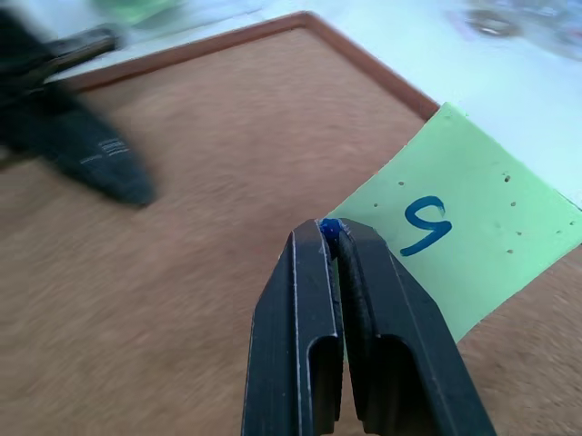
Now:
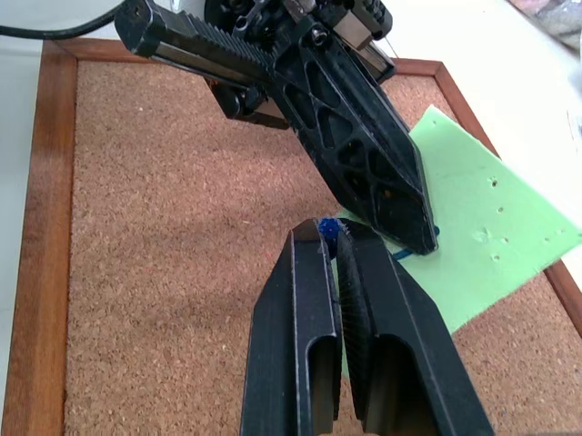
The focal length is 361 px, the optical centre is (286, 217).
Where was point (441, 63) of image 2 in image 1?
[311, 10]
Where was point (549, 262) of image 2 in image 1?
moved
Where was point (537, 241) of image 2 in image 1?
moved
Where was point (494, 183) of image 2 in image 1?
moved
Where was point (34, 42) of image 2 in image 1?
out of view
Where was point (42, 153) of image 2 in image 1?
out of view
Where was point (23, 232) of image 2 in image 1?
out of view
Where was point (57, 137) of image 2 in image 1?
out of view
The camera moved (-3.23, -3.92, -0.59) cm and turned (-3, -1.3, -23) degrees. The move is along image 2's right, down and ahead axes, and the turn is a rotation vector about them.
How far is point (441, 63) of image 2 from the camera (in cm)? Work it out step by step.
Match in image 1: (311, 10)
Lens distortion: small
With the camera's turn undone = (311, 10) rotated by (3, 1.3, 23) degrees = (406, 13)
Shift in y = 13 − 63 = -50 px
Pixels from centre = 13 − 217 = -204 px
Depth = (focal length × move down − pixels from centre × move ahead) / shift = (361 × (-3.92) − (-204) × (-0.59)) / (-50) = (-1415.12 − 120.36) / (-50) = -1535.48 / (-50) = 30.7 cm
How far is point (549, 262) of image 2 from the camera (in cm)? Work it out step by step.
Match in image 1: it moved, so can't triangulate
Estimated depth ≈ 9.5 cm
